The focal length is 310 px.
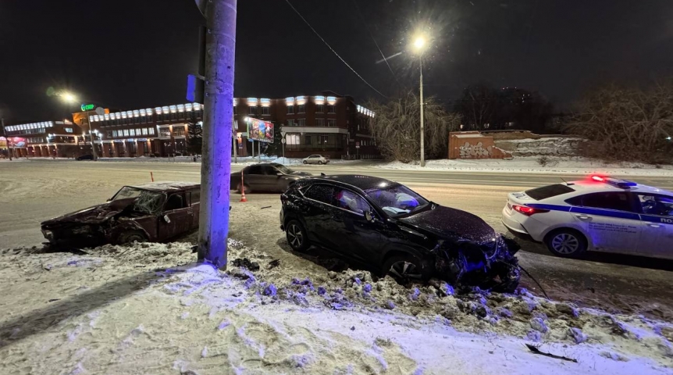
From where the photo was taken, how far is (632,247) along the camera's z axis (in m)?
5.37

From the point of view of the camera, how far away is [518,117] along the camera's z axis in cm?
6862

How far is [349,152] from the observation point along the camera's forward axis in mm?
61500

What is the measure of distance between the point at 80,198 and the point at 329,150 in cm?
4592

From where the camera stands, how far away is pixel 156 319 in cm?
303

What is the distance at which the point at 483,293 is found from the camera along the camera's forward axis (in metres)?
4.07

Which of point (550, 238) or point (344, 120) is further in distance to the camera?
point (344, 120)

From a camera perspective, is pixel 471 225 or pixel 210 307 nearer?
pixel 210 307

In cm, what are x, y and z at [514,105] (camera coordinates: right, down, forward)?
(3847, -1776, 6750)

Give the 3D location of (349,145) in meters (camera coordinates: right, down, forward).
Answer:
(2.53, -8.20, 61.44)

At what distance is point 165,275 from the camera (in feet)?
13.7

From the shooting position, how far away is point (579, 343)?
2951 mm

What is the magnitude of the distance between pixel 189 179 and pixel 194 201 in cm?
1278

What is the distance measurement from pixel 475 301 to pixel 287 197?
4127 millimetres

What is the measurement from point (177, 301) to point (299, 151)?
5394 cm

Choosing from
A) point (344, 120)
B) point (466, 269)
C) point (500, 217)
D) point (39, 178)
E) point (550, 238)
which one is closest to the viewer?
point (466, 269)

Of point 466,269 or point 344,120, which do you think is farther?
point 344,120

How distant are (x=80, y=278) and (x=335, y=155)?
53045mm

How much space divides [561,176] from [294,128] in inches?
1705

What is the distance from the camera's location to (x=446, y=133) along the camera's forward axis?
122 feet

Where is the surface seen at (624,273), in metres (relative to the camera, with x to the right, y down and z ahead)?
(4.71, 1.41, 5.11)

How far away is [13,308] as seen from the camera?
10.7ft

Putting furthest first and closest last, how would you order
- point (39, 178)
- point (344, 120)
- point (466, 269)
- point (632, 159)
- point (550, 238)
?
1. point (344, 120)
2. point (632, 159)
3. point (39, 178)
4. point (550, 238)
5. point (466, 269)
